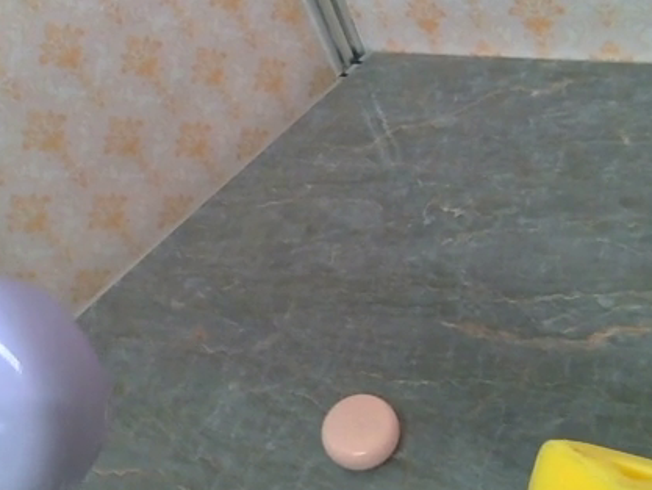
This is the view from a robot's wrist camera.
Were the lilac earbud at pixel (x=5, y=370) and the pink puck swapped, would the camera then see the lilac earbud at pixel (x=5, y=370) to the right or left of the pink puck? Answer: right
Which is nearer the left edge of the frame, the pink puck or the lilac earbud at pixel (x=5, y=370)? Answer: the lilac earbud
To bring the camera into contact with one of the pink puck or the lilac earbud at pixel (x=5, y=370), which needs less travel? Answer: the lilac earbud
